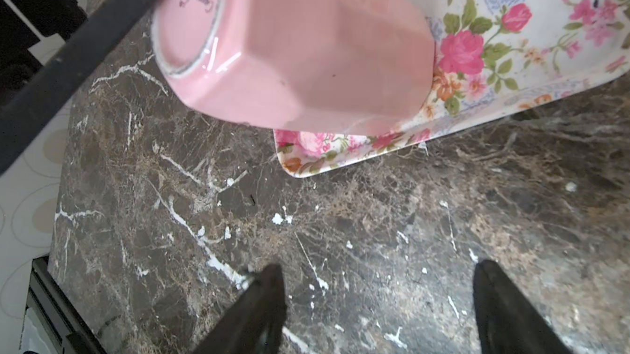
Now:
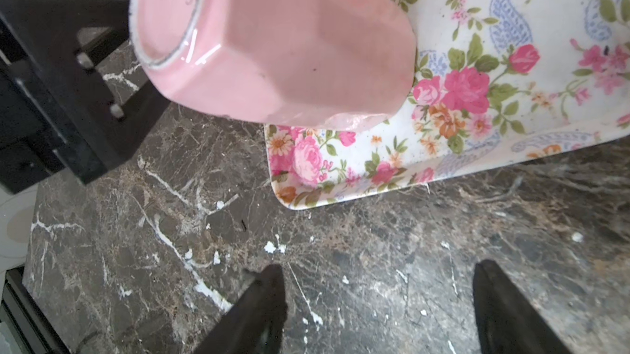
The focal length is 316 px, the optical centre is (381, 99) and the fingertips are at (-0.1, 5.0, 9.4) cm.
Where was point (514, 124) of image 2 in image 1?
[508, 81]
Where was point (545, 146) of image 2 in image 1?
[537, 97]
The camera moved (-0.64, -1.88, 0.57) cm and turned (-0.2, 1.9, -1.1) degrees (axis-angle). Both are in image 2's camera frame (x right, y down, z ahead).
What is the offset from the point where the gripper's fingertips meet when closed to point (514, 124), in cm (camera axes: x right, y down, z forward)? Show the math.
Match in image 1: (508, 81)
Lens distortion: small, but non-square pixels can throw off triangulation
Estimated depth ~ 15.1 cm
Right of the camera = (x - centre x) * depth / focal length = (514 - 381) * 15.1 / 316 = 6.4 cm
Down from the camera = (y - centre y) * depth / focal length = (124 - 99) * 15.1 / 316 = 1.2 cm
Offset = (right, down, depth) - fingertips = (6.4, 1.2, 15.1) - (-0.1, 5.0, 9.4) = (6.5, -3.8, 5.7) cm
Between the fingers? no
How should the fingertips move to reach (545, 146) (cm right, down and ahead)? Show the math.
Match in image 1: (537, 97)
Lens distortion: small
With the camera's turn undone = (537, 97) rotated by (0.2, -1.9, 1.1) degrees = (524, 99)
Disparity in y = 99 - 146 = -47 px
Pixels from centre = 99 - 99 = 0 px
Depth = (focal length * move down - pixels from centre * move ahead) / disparity = (316 * (-1.88) - 0 * 0.57) / (-47) = (-594.08 - 0) / (-47) = -594.08 / (-47) = 12.6 cm
Right of the camera = (x - centre x) * depth / focal length = (545 - 381) * 12.6 / 316 = 6.5 cm
Down from the camera = (y - centre y) * depth / focal length = (146 - 99) * 12.6 / 316 = 1.9 cm
Offset = (right, down, depth) - fingertips = (6.5, 1.9, 12.6) - (-0.1, 5.0, 9.4) = (6.6, -3.1, 3.2) cm
Between the fingers? no
